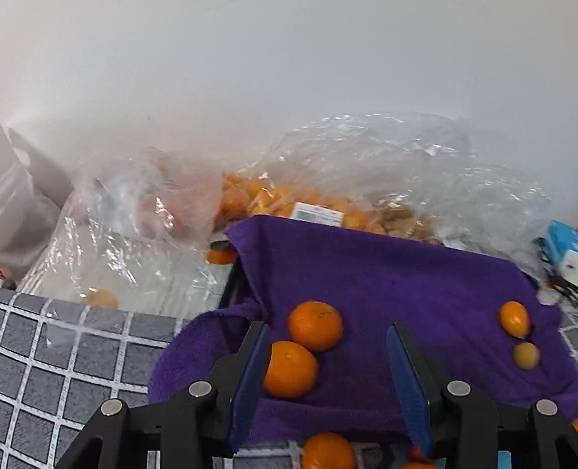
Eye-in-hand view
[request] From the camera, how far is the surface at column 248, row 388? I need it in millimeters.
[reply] 81mm
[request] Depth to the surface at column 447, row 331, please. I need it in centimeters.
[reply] 25.6cm
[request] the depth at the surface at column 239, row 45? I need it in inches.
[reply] 13.2in
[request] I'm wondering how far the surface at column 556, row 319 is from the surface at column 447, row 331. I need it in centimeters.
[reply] 12.9cm
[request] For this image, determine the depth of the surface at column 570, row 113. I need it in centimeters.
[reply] 34.4cm
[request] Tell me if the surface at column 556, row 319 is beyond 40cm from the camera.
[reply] No
